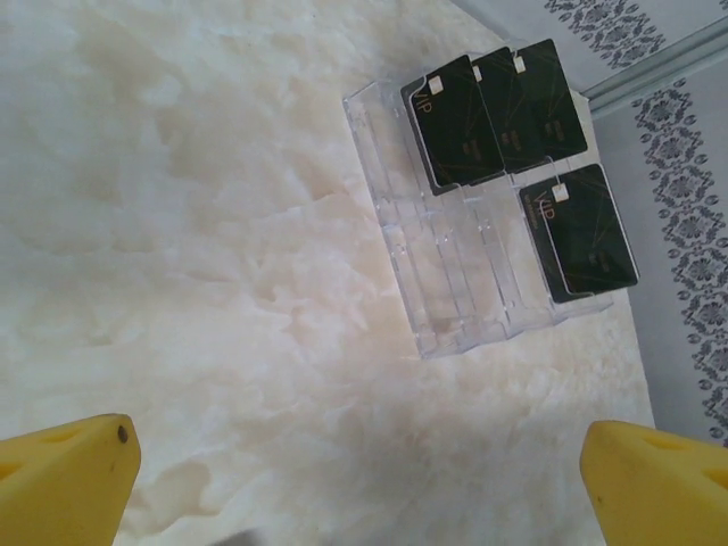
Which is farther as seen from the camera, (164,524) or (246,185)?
(246,185)

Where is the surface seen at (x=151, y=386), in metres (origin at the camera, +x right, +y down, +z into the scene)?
(-0.095, 0.051, 0.206)

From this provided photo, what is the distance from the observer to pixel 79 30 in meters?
0.219

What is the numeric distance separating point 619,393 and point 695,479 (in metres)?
0.521

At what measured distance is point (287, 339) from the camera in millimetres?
256

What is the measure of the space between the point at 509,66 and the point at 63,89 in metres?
0.270

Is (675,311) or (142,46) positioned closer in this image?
(142,46)

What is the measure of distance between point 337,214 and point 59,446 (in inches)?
9.42

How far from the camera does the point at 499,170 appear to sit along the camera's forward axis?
1.005 feet

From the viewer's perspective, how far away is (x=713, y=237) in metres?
0.584

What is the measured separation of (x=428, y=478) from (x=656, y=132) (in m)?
0.630

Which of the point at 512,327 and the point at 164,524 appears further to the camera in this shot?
the point at 512,327

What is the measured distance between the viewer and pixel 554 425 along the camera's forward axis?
1.344ft

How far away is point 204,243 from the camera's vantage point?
0.237 meters

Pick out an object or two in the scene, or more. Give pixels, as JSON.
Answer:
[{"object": "clear plastic slotted stand", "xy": [455, 284]}]

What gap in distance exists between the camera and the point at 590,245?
30.5 centimetres

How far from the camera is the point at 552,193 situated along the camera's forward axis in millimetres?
312

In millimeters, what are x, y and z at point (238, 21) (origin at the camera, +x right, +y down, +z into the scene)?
(-75, -163, 283)
